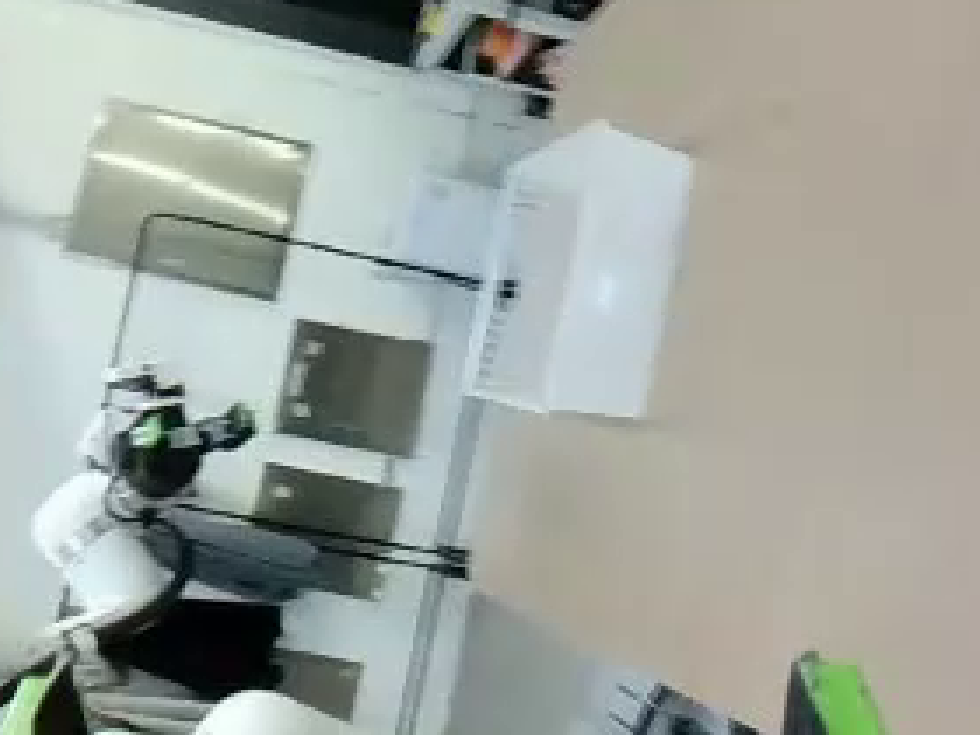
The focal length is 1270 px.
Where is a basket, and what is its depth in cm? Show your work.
Location: (589, 274)
Endpoints: (555, 412), (612, 127)
Size in the image = √((612 − 555)² + (412 − 127)²) = 291 px
Real size ≈ 19.9 cm
Depth = focal length × real size / size in the image = 1270 × 19.9 / 291 = 86.8 cm
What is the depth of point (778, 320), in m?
0.703
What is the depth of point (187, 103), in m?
4.455
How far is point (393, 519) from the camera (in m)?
4.344
